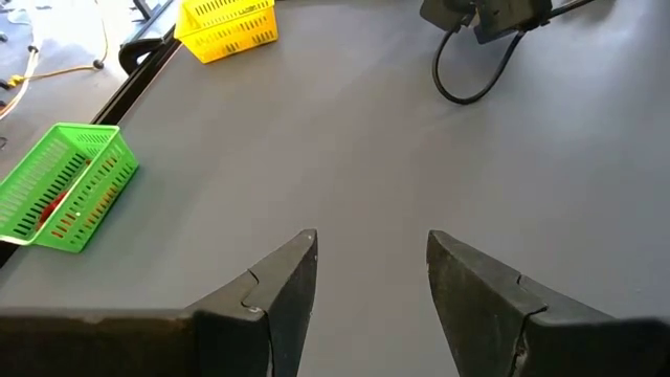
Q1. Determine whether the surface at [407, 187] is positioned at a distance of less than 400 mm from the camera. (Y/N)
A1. Y

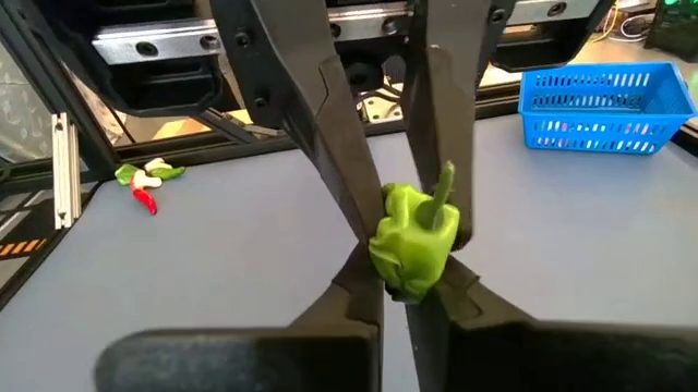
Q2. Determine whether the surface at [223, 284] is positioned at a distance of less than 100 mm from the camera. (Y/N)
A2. N

